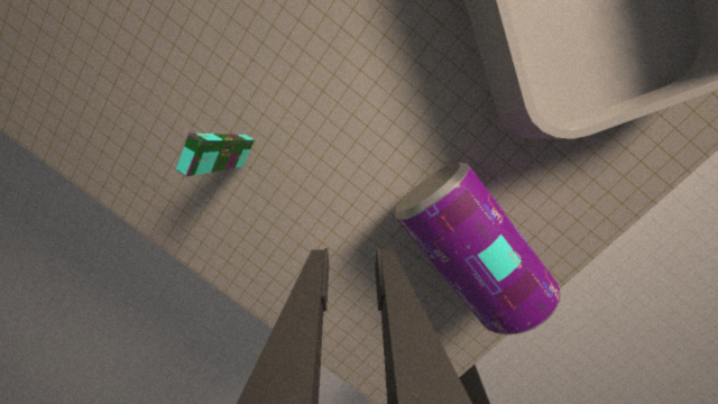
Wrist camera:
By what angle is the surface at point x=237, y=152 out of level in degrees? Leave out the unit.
90
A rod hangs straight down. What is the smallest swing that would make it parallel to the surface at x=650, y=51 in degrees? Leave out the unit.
90
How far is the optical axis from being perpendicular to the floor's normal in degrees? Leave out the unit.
76
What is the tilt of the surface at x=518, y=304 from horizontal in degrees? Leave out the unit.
0
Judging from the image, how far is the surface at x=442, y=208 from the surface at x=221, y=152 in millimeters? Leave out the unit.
166
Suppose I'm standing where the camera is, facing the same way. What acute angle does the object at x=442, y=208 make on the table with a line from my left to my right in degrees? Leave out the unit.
51
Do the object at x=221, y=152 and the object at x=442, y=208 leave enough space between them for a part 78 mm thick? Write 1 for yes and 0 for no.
1
